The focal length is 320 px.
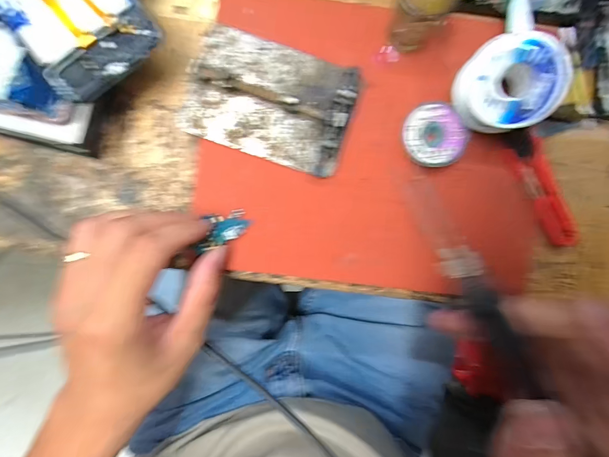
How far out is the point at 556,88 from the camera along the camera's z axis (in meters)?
0.189

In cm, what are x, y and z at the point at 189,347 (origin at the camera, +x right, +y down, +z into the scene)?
(-7.4, 7.7, 20.6)

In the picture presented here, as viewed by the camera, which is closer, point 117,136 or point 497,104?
point 497,104

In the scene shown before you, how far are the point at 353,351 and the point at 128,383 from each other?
28.8cm

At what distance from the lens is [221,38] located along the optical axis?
8.90 inches

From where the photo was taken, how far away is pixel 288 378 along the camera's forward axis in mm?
363

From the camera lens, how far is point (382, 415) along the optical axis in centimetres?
38.7

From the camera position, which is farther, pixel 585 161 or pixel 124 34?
pixel 585 161

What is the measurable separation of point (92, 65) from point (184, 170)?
82 mm

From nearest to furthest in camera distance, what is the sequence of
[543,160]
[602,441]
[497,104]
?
1. [602,441]
2. [497,104]
3. [543,160]

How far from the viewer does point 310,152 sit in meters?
0.232

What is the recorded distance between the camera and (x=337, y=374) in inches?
15.84

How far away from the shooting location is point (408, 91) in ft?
0.784

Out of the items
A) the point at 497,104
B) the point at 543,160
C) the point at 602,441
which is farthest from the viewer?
the point at 543,160

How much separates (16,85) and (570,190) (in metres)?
0.401

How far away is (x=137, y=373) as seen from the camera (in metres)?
0.187

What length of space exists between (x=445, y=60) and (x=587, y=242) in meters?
0.174

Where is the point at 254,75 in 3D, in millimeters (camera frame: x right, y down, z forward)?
(-36, -109, 227)

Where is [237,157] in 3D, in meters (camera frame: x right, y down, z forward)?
(-0.049, -0.052, 0.232)

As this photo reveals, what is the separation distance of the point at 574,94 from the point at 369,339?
319 millimetres

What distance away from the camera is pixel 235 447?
0.953 ft

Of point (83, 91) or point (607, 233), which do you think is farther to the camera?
point (607, 233)

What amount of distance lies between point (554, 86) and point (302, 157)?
15.9 centimetres
